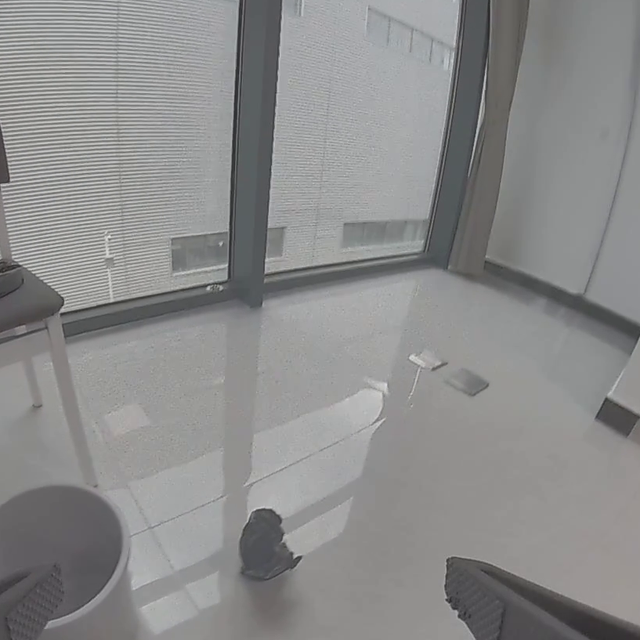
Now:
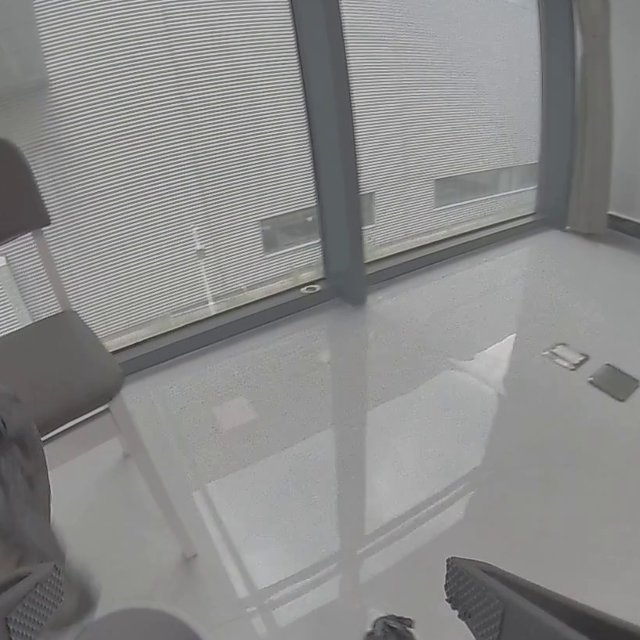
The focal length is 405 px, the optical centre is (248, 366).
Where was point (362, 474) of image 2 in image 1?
[246, 434]
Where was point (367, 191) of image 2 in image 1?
[275, 211]
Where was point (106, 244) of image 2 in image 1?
[39, 219]
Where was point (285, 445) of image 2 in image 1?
[181, 409]
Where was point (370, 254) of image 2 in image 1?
[271, 266]
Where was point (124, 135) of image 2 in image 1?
[72, 125]
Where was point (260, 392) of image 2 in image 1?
[162, 367]
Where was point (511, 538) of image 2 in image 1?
[371, 487]
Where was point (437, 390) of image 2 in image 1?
[316, 377]
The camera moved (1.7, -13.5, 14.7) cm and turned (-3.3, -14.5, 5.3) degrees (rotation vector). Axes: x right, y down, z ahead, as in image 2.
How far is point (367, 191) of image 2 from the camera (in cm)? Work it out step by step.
In image 1: (275, 211)
Lens distortion: too large to triangulate
Depth ≈ 143.0 cm
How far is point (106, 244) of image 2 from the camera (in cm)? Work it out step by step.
In image 1: (39, 219)
Lens distortion: too large to triangulate
Depth ≈ 117.7 cm
